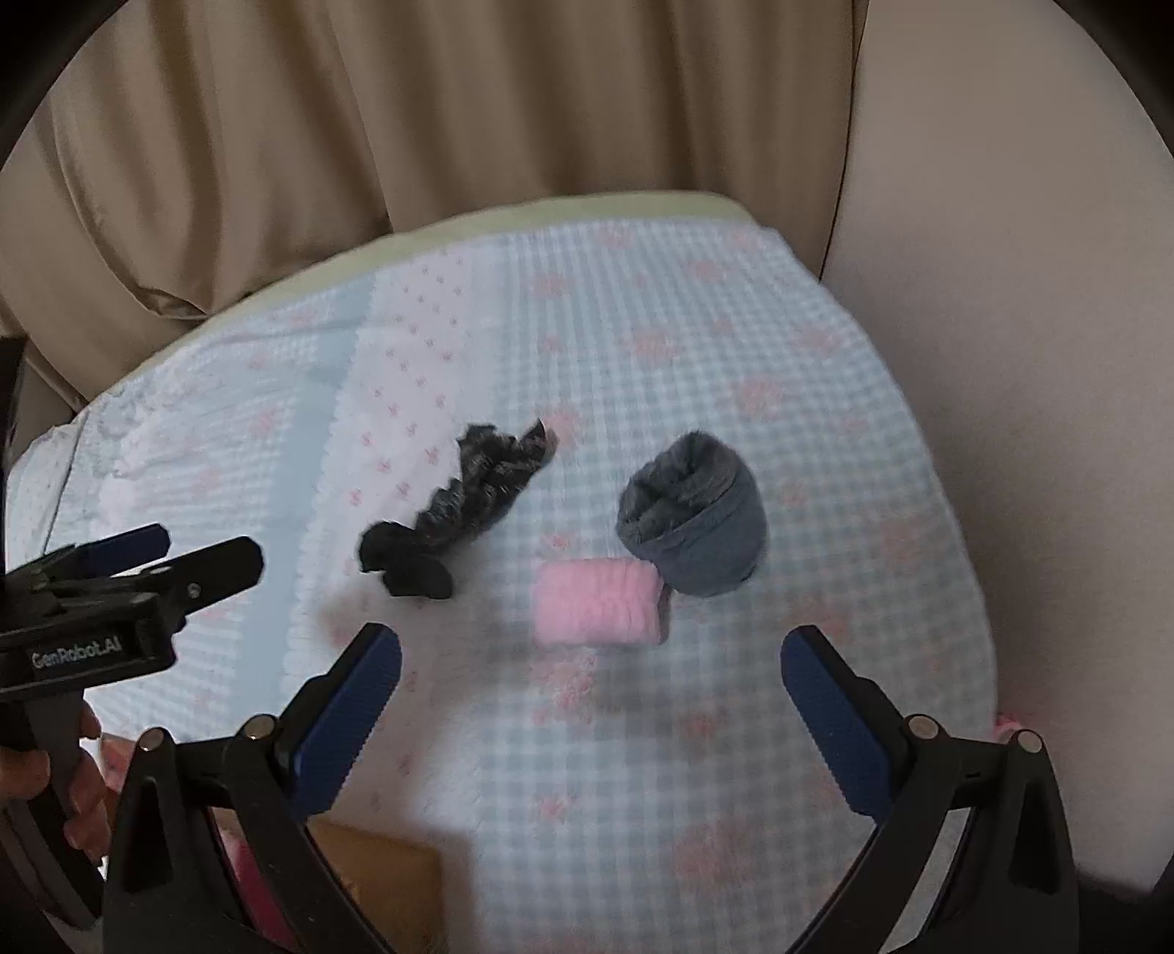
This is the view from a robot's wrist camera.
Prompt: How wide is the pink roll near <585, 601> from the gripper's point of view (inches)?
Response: Approximately 1.9 inches

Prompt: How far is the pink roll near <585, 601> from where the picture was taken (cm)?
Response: Approximately 24.6 centimeters

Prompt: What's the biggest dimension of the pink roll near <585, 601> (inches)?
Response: Approximately 2.9 inches

